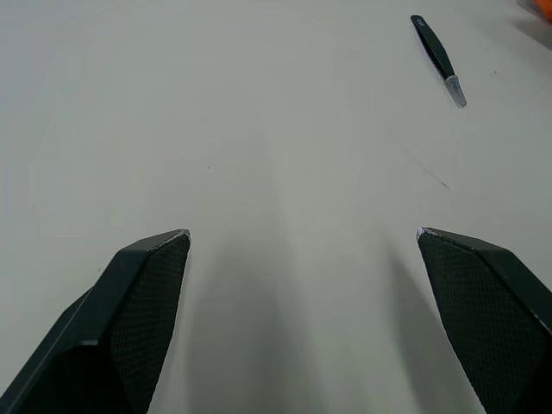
| the spot at x=359, y=288 camera distance (millimetres) | 115 |
| the spot at x=215, y=176 distance to camera (millimetres) | 146 |
| the spot at x=384, y=374 distance from viewpoint (millimetres) | 98 |
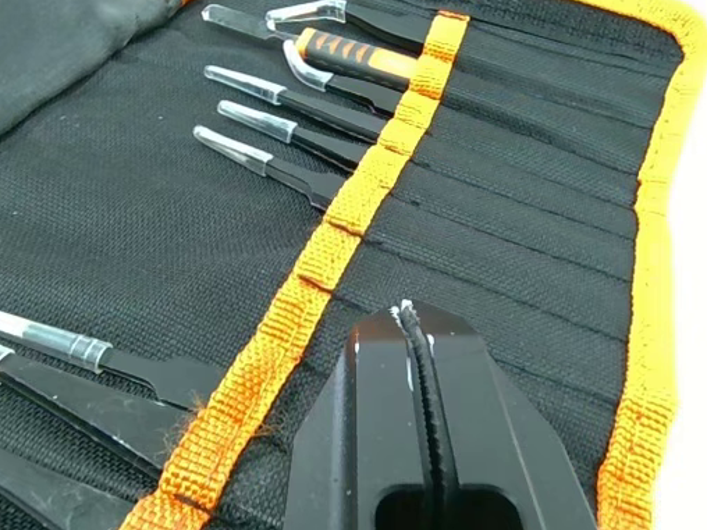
| the spot at x=306, y=213 camera distance (millimetres) | 135 |
| the spot at x=48, y=111 distance to camera (millimetres) | 151 |
| the spot at x=277, y=67 distance from viewpoint (millimetres) | 171 |
